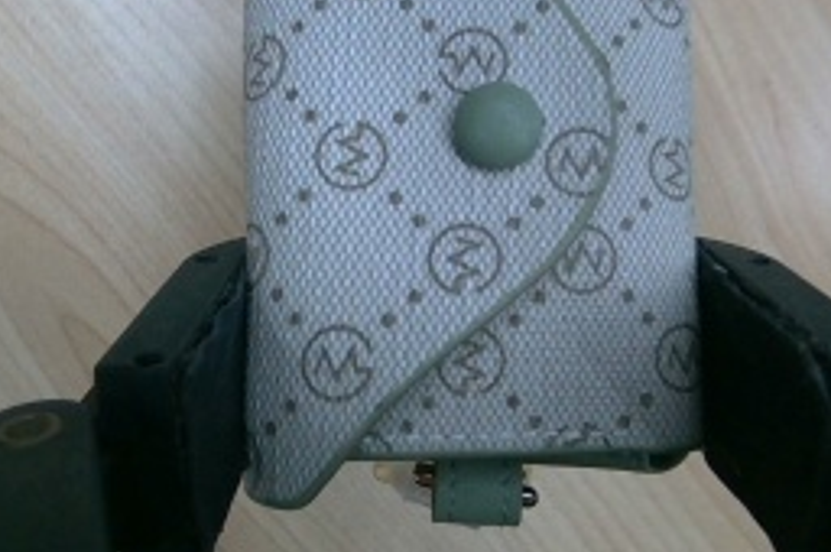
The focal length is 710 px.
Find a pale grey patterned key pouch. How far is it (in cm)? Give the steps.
Position in the image: (465, 157)
Edges: (251, 178), (689, 178)
Size in pixels = 689 − 251 = 438 px
Physical size ≈ 5.3 cm
Depth = focal length × physical size / size in pixels = 710 × 5.3 / 438 = 8.6 cm
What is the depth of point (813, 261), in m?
0.246
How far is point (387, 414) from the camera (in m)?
0.082
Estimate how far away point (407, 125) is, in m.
0.083
